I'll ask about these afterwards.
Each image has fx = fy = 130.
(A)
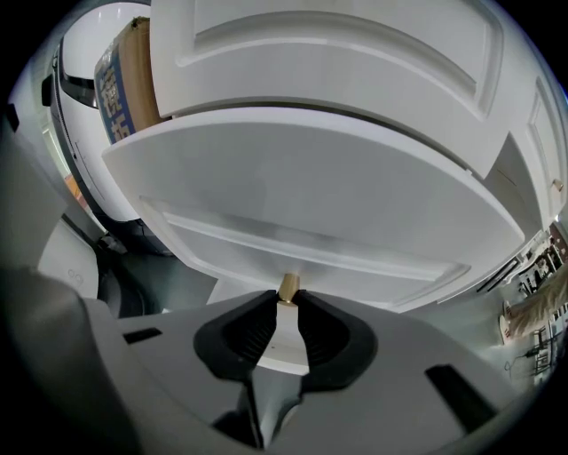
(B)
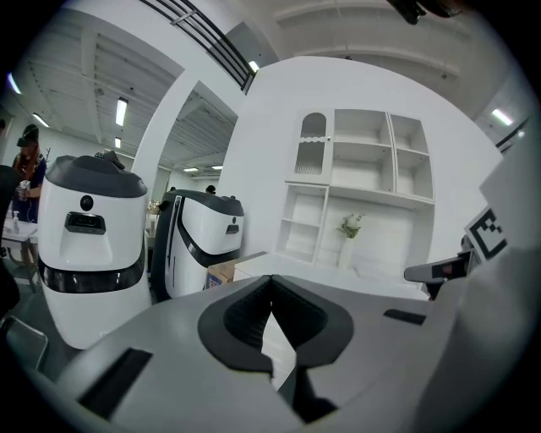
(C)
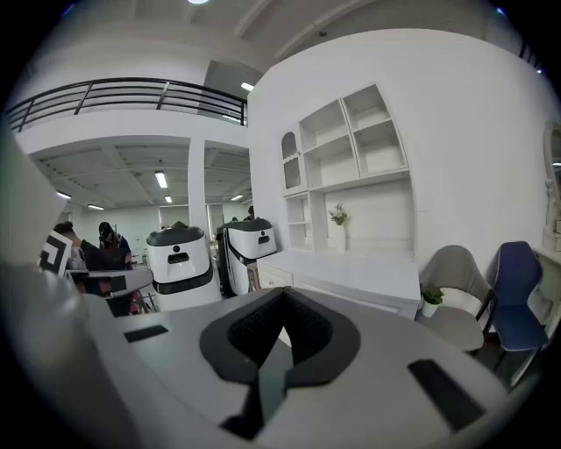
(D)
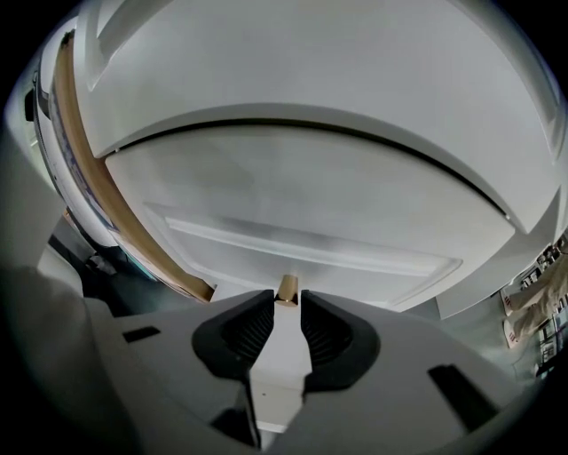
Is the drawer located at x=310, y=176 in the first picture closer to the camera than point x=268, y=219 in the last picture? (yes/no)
Yes
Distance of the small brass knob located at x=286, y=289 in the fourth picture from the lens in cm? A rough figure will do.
11 cm
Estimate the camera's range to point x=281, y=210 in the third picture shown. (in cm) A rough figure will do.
165 cm
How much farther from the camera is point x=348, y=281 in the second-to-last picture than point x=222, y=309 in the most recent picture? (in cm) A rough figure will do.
46 cm
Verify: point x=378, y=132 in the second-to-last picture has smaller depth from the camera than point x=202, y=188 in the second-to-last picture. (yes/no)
Yes
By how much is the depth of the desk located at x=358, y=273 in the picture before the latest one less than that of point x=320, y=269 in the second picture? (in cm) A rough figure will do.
11 cm
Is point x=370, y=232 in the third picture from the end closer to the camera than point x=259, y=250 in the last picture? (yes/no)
No
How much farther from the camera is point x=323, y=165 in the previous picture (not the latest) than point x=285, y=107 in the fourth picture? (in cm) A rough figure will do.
112 cm
